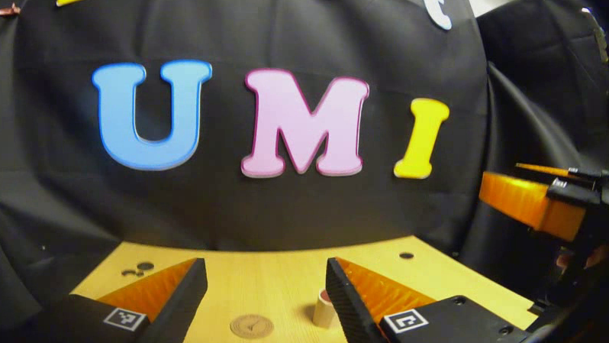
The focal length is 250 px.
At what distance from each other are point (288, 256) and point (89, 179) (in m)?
0.688

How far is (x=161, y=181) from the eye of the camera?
0.574 meters

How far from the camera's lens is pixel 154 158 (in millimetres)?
531

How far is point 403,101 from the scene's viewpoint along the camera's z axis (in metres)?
0.704

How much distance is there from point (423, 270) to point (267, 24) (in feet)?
3.176

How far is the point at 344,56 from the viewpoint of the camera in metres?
0.624

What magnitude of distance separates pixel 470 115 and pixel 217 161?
0.943 metres

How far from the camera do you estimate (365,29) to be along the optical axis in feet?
2.009

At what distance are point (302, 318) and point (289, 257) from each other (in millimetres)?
302

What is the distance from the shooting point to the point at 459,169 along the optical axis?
84.6 cm

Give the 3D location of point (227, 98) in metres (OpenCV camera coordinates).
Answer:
(-0.189, -0.206, 0.556)

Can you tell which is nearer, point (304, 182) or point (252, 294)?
point (252, 294)

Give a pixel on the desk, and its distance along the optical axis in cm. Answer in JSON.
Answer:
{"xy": [270, 278], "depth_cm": 64.0}

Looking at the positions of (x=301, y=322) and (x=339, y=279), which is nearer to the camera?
(x=339, y=279)

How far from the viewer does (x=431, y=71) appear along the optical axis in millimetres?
700

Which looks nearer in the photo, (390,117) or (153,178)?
(153,178)

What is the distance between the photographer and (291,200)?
2.294 feet

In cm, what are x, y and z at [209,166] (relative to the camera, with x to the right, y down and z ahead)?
(-24.5, -1.3, 59.8)
